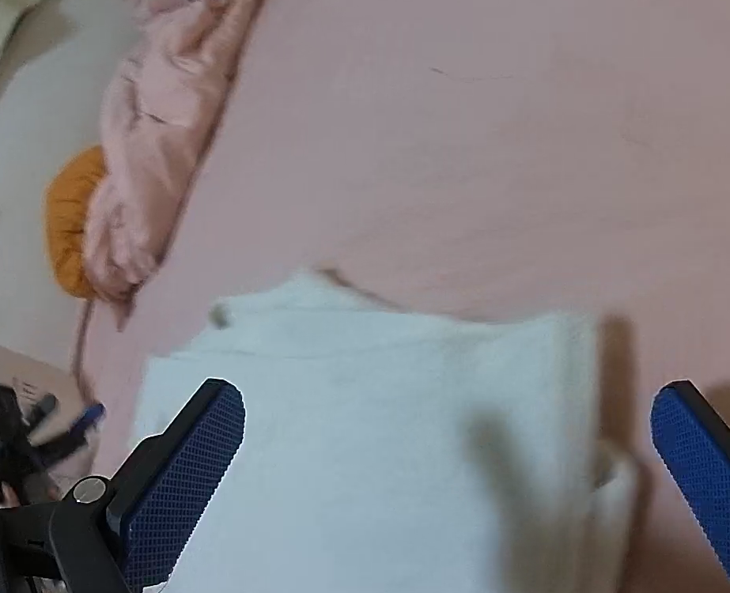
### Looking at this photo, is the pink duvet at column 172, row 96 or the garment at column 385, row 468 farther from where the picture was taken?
the pink duvet

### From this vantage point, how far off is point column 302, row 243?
roughly 33.5 centimeters

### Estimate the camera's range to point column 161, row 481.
roughly 7.7 centimeters

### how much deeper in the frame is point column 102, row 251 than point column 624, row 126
roughly 59.3 centimeters

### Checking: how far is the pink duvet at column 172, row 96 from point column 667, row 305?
roughly 72.1 centimeters

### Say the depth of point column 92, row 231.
roughly 75.1 centimeters

